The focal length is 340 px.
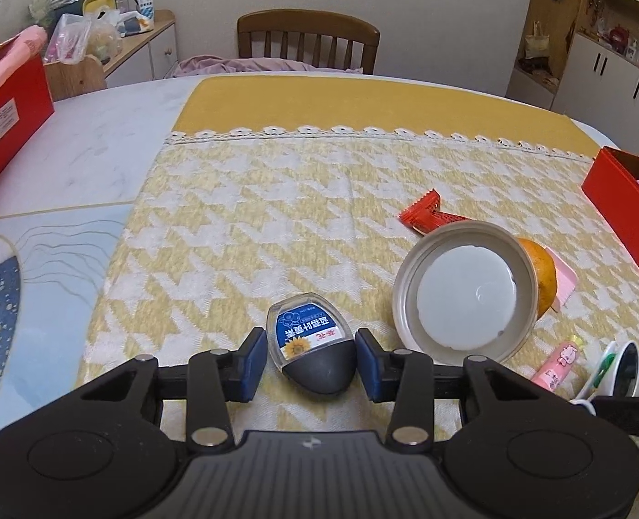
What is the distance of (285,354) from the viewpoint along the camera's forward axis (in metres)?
0.14

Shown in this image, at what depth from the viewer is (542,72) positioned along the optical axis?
2181 mm

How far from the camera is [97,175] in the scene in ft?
0.91

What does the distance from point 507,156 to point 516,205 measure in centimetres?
10.0

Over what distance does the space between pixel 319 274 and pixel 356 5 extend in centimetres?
109.3

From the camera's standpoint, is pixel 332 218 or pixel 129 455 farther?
pixel 332 218

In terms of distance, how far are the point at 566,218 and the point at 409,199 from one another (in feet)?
0.59

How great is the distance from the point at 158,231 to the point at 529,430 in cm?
24.2

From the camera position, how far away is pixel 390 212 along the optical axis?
258 millimetres

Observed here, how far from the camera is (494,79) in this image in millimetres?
1138

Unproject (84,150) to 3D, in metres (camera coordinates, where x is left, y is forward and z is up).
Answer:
(0.267, 0.308, 0.123)

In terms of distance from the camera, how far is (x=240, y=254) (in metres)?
0.22

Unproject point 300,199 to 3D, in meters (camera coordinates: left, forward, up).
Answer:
(0.014, 0.260, 0.046)

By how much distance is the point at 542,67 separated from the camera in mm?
2215

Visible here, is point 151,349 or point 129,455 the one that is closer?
point 129,455

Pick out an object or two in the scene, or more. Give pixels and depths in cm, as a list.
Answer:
- blue sunflower label (309, 347): 14.4 cm
- chair (309, 22): 85.9 cm
- round metal tin lid (465, 288): 16.0 cm
- pink tube (556, 363): 15.9 cm

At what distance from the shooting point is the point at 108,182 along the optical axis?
10.57 inches

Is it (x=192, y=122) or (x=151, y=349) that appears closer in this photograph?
(x=151, y=349)
